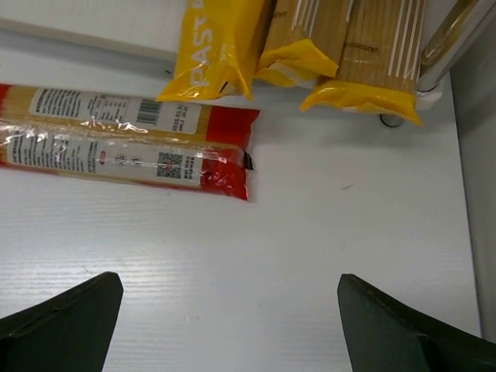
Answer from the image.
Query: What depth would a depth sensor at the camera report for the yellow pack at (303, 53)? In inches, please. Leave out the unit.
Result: 10.3
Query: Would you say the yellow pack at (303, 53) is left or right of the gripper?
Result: right
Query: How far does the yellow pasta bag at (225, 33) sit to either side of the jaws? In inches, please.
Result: 0.3 to the left
